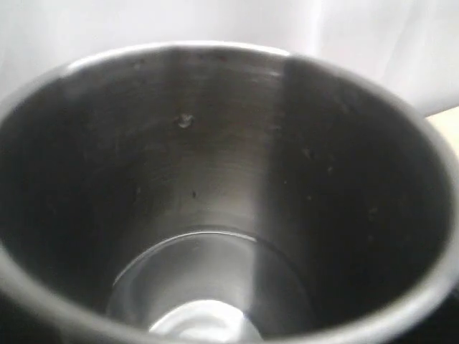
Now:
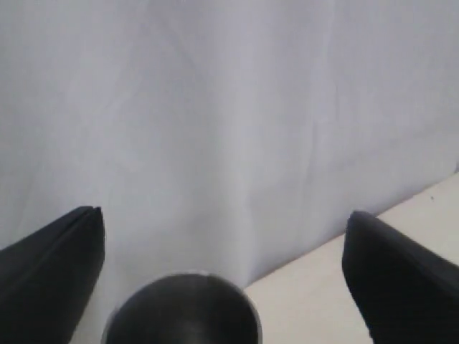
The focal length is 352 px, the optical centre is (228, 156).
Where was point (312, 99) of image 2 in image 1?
out of view
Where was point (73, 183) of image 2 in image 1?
out of view
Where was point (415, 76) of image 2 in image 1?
out of view
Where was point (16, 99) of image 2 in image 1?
out of view
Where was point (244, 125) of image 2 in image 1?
out of view
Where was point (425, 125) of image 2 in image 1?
out of view
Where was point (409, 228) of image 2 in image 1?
out of view
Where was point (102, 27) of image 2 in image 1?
out of view
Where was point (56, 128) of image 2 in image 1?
out of view
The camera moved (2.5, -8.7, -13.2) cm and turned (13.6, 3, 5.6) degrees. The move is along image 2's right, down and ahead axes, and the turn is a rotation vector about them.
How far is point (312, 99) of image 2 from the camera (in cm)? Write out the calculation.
In image 1: out of view, so can't triangulate
Depth by eye: about 41.7 cm
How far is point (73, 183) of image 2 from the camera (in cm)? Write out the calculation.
In image 1: out of view, so can't triangulate
Depth by eye: about 28.4 cm
